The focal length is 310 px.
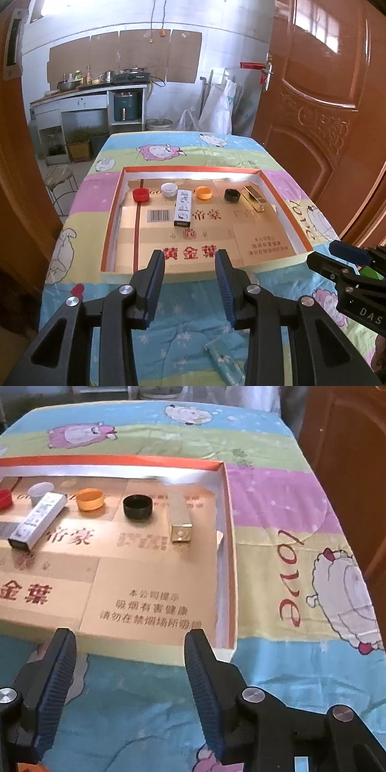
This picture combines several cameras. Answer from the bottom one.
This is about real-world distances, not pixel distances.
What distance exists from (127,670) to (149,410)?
48.8 cm

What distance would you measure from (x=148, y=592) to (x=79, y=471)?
196 mm

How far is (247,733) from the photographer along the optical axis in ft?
0.244

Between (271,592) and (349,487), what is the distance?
0.607 metres

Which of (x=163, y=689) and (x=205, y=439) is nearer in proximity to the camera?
(x=163, y=689)

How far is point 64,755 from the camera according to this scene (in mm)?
160

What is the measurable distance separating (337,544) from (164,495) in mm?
200

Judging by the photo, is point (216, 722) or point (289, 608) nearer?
point (216, 722)

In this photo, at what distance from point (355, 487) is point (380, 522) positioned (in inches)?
5.51

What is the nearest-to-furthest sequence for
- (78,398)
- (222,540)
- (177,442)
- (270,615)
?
(270,615) → (222,540) → (177,442) → (78,398)

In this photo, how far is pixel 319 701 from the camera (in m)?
0.202

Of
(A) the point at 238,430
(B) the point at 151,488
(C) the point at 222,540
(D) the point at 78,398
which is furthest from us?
(D) the point at 78,398

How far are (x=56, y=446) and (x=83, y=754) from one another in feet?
1.397

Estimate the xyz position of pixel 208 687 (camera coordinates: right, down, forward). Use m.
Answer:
(0.006, 0.032, 0.089)

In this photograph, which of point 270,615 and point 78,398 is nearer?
point 270,615

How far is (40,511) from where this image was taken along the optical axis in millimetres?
275

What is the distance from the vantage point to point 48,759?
6.17 inches

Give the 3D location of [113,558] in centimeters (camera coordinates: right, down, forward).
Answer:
(-6.9, -1.8, 26.1)

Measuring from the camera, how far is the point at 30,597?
23.1 centimetres

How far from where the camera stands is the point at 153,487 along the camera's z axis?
0.337 metres

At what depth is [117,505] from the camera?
31.2cm

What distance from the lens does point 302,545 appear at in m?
0.304

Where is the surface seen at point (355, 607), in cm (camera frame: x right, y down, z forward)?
(15.5, 2.8, 25.9)
